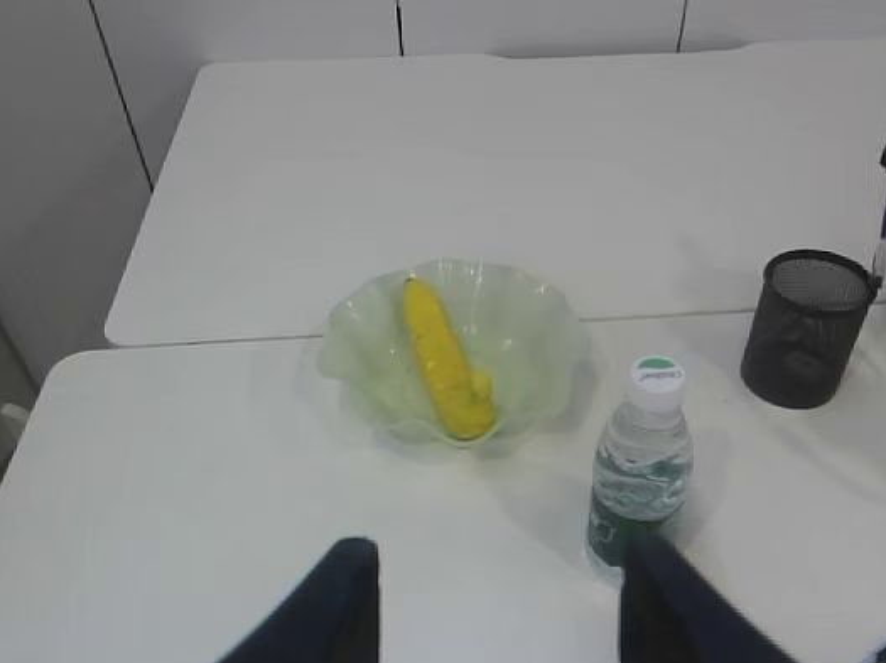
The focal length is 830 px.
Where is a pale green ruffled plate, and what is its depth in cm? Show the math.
Pixel: (515, 324)
Edge pixels: (324, 338), (578, 366)
Size in the image = sqrt((578 - 324)^2 + (366 - 338)^2) = 256 px
Real size: about 20.8 cm
Distance from the camera = focal length * real size / size in the image = 830 * 20.8 / 256 = 67.4 cm
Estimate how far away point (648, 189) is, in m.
0.937
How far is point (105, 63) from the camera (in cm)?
115.5
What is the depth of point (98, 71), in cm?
116.0
